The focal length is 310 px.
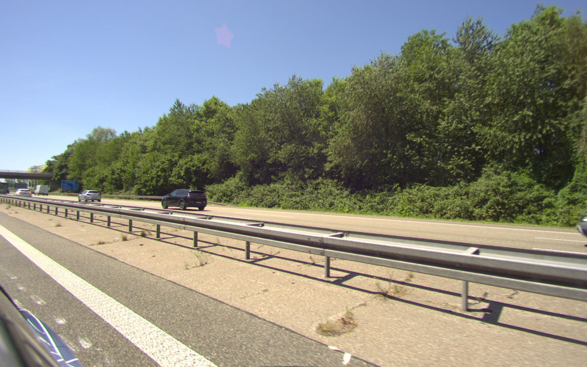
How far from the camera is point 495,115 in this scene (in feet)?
83.5

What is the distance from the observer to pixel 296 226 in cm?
1344

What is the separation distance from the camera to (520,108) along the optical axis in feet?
75.5

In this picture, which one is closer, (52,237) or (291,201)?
(52,237)

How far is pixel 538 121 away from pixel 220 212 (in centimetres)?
2375

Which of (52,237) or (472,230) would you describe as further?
(472,230)

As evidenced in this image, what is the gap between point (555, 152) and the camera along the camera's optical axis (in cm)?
2264

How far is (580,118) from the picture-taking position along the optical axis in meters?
20.3

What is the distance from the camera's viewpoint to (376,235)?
10940 millimetres

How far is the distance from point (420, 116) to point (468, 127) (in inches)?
174

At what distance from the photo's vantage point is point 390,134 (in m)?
30.7

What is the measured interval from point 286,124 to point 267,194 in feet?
29.7

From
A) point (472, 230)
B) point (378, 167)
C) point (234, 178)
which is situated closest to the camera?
point (472, 230)

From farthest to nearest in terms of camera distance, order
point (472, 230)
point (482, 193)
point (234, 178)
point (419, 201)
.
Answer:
point (234, 178)
point (419, 201)
point (482, 193)
point (472, 230)

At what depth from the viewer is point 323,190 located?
1329 inches

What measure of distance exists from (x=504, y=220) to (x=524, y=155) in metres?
5.46

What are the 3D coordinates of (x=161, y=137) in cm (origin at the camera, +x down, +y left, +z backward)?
(-913, 2655, -6358)

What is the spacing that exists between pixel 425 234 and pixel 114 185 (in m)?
73.6

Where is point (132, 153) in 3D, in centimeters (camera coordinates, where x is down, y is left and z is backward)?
(-646, 3556, -6931)

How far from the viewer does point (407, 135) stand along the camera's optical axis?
29.7 meters

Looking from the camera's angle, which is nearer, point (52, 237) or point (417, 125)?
point (52, 237)

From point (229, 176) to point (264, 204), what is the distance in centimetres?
1217

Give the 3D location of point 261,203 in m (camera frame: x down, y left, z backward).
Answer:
(2.60, 3.49, -38.71)
